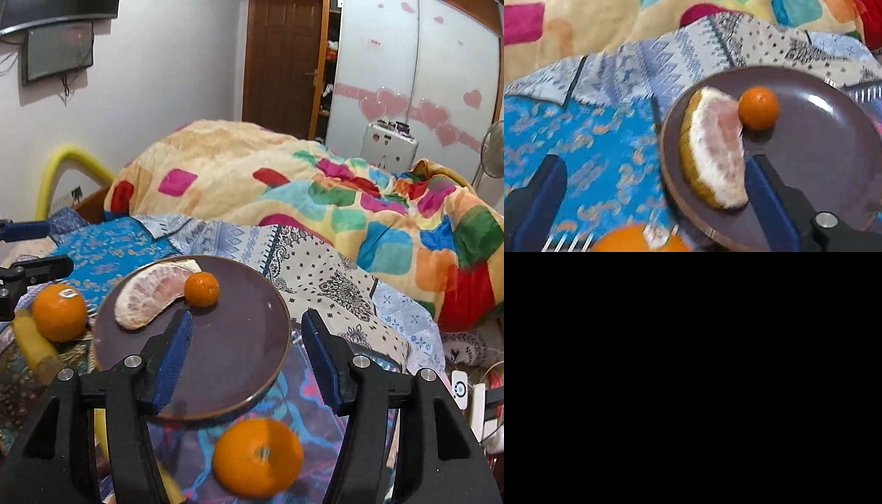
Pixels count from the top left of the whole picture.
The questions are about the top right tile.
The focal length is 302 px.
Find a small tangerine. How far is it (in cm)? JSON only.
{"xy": [758, 108], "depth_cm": 23.8}
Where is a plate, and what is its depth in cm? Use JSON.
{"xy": [817, 157], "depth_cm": 22.5}
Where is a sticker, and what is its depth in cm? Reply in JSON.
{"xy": [655, 236], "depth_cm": 14.8}
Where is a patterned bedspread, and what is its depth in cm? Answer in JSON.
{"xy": [568, 138], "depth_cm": 25.3}
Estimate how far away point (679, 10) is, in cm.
43.4
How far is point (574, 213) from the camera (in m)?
0.205
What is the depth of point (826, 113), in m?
0.256
